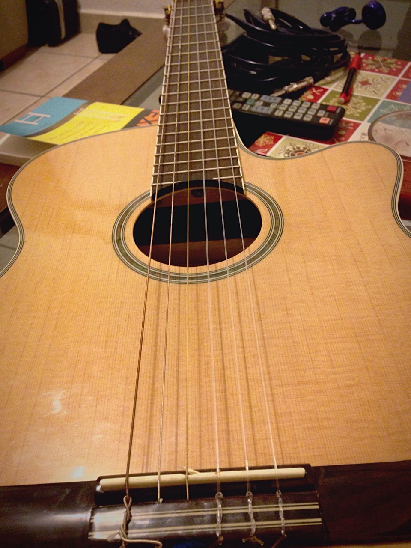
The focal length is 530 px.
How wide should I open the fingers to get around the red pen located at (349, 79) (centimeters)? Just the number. 1.1
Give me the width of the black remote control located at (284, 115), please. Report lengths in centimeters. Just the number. 5.9
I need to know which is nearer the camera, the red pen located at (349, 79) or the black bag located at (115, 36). red pen
